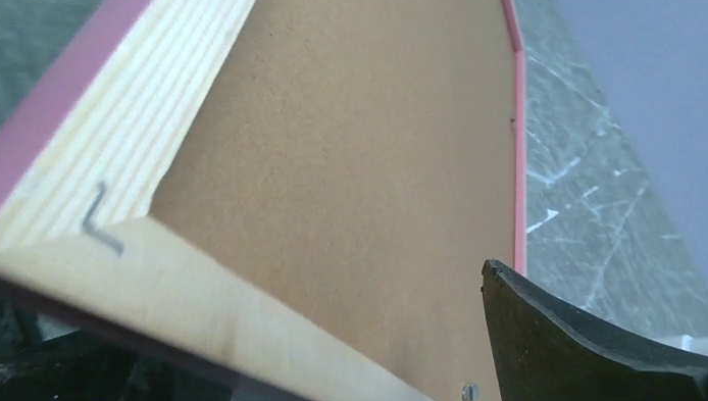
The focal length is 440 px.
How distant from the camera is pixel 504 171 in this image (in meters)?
0.378

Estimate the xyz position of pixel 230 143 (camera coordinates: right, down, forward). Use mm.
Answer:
(-32, -15, 117)

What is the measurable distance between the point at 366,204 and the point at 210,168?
7.5cm

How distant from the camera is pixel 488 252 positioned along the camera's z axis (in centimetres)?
29.5

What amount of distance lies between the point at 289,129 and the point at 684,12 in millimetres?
642

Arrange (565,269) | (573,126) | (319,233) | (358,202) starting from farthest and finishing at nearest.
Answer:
(573,126) > (565,269) > (358,202) > (319,233)

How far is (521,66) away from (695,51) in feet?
0.842

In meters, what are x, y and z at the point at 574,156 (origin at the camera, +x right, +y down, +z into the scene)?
(0.268, -0.053, 0.519)

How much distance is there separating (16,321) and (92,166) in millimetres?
173

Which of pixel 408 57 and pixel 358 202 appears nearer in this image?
pixel 358 202

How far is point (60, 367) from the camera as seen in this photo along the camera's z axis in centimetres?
6.4

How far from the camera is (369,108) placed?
191mm

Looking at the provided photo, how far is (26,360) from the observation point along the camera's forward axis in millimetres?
66

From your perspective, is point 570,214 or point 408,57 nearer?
point 408,57

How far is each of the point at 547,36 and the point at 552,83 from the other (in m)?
0.091

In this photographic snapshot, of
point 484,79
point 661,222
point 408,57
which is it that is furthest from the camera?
point 661,222

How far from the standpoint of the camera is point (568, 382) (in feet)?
0.253

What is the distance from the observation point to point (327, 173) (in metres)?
0.155

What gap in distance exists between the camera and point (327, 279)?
0.141 metres

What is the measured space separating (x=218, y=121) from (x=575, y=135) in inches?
20.97

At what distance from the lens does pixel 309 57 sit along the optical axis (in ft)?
0.523

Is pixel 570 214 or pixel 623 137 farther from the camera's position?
pixel 623 137

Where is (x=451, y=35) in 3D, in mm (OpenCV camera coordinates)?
(71, -119, 318)
